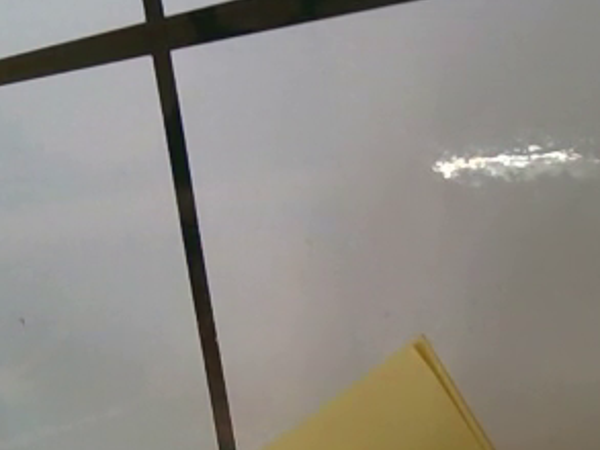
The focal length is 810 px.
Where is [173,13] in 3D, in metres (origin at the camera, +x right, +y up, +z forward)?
(-0.015, 0.025, 0.103)

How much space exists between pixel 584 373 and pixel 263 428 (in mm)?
49

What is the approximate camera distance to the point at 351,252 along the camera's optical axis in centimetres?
8.9

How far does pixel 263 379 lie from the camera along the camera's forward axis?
10.5 centimetres

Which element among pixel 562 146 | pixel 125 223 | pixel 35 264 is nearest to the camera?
pixel 562 146

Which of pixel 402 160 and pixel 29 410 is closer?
pixel 402 160

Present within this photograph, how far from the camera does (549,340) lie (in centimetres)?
7.2

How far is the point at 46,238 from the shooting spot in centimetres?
13.8

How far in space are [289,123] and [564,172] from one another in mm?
34

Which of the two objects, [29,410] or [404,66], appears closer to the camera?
[404,66]

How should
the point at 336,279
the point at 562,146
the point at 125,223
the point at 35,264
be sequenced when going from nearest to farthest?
the point at 562,146 → the point at 336,279 → the point at 125,223 → the point at 35,264

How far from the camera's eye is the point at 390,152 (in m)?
0.082

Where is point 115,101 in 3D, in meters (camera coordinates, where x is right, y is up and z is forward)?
(-0.025, 0.017, 0.115)

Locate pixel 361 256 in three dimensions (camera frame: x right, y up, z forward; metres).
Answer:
(0.007, -0.004, 0.088)

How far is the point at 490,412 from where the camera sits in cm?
7.9

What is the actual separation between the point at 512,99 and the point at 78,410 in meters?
0.102

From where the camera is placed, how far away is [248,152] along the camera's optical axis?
0.321ft

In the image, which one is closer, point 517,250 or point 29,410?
point 517,250

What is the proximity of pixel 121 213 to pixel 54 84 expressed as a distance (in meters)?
0.022

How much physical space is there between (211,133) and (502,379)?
0.047 meters

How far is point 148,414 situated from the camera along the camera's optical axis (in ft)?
0.416

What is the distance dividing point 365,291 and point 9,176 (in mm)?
79

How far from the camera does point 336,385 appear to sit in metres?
0.094
